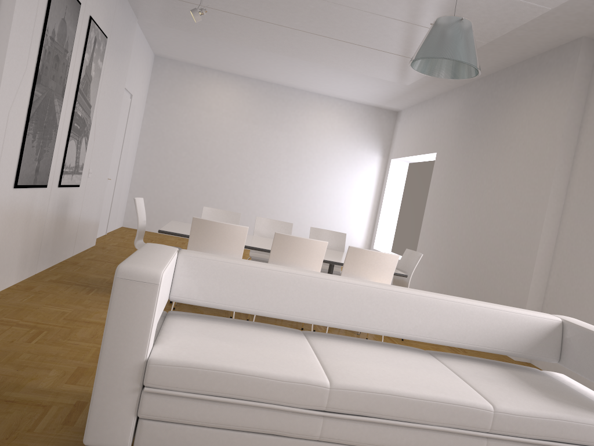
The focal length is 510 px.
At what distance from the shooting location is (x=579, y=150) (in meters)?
5.40

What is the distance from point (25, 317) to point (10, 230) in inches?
35.2

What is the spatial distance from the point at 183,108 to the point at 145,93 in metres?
0.77

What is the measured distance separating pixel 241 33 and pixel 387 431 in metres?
6.09

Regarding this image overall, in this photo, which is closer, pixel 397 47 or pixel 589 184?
pixel 589 184

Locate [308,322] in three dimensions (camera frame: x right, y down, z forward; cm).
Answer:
(6, 59, 275)

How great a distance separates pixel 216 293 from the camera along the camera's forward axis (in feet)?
8.76

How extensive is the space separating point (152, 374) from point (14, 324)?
2.09 m

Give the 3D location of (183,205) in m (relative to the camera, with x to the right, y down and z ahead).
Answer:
(-2.34, -0.13, 10.56)

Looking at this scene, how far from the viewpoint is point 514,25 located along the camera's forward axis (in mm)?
5062

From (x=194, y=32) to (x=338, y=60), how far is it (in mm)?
2148

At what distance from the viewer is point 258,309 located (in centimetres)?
270

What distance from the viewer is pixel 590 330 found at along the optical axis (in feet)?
9.20

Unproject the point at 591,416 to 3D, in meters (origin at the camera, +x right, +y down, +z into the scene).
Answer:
(1.36, 0.94, 2.37)

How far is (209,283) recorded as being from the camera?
2669 millimetres

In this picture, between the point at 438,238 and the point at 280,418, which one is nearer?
the point at 280,418

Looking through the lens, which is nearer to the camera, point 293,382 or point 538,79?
point 293,382

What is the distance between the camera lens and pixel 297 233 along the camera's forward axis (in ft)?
35.9

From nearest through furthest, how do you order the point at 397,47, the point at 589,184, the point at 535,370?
the point at 535,370
the point at 589,184
the point at 397,47

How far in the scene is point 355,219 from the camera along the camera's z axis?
36.4 ft

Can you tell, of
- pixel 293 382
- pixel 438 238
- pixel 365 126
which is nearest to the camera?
pixel 293 382

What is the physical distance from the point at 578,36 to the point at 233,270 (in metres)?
4.80

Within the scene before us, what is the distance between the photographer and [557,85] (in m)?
5.68
